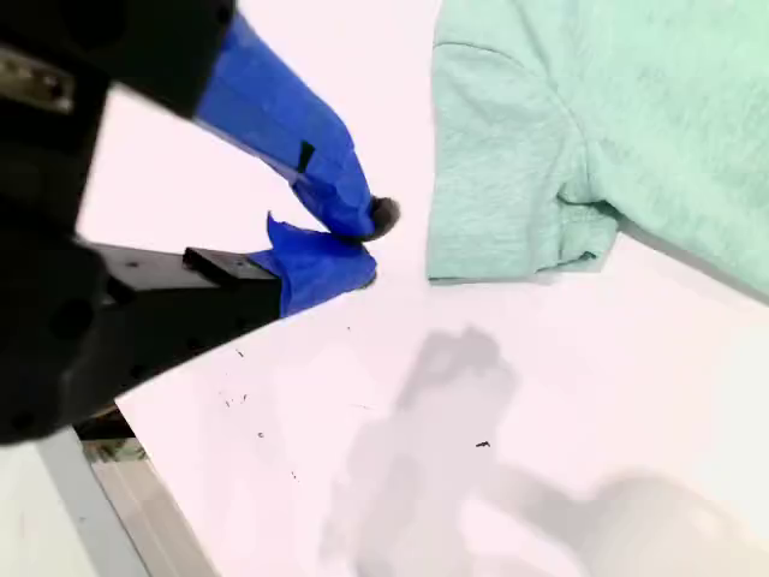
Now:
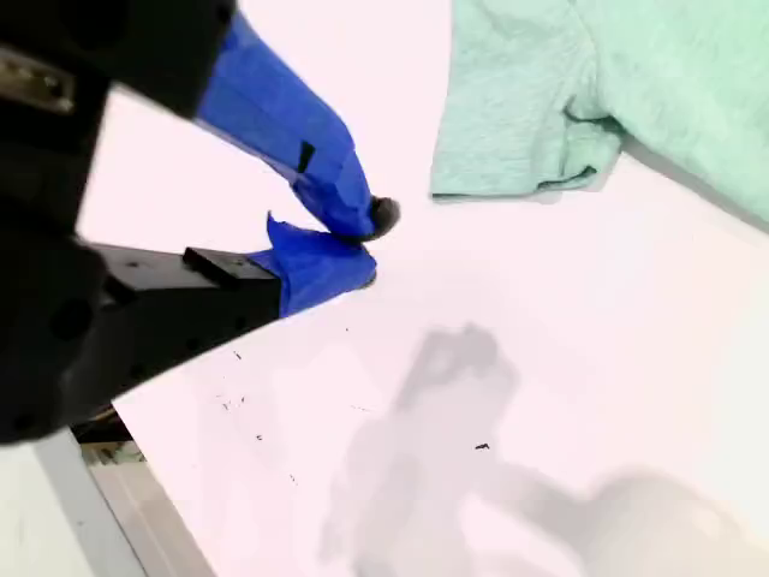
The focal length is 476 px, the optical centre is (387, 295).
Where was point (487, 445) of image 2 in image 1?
[487, 443]
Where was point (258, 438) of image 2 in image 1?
[260, 435]
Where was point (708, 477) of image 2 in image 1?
[706, 478]
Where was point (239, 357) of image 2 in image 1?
[242, 355]
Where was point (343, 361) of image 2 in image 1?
[343, 360]
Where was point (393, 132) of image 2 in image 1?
[395, 133]
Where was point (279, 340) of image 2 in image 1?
[280, 340]
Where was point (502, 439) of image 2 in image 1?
[501, 438]
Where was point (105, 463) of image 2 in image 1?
[105, 461]
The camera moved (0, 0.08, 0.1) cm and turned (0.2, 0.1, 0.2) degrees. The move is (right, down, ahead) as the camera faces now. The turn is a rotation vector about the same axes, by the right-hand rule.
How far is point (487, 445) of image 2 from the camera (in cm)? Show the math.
In image 1: (487, 443)
Lens distortion: small
With the camera's turn undone = (487, 443) rotated by (-0.2, -0.1, -0.2) degrees = (487, 444)
Parallax in y = 444 - 445 = -1 px, too small to triangulate
Estimated depth ≈ 15.9 cm
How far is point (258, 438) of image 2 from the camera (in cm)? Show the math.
In image 1: (260, 435)
Lens distortion: small
With the camera's turn undone = (260, 435) rotated by (-0.2, -0.1, -0.2) degrees = (259, 437)
Parallax in x = 259 - 258 = 1 px, too small to triangulate
Estimated depth ≈ 21.4 cm
